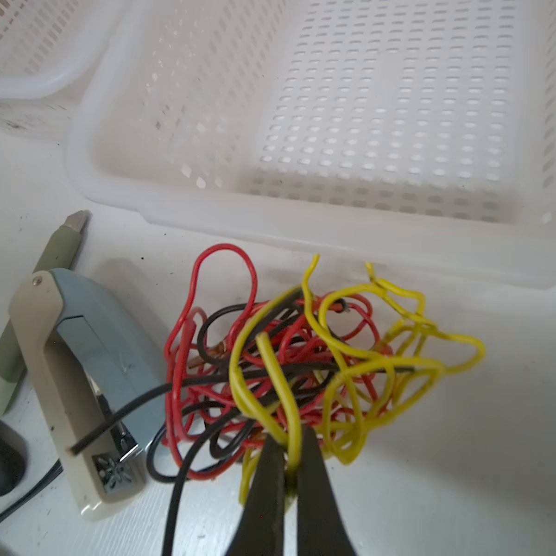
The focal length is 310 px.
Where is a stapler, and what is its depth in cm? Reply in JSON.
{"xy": [88, 350], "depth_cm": 19.4}
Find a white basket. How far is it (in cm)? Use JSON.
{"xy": [498, 140], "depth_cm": 20.4}
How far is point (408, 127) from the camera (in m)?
0.223
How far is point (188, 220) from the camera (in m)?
0.119
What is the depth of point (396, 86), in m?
0.237
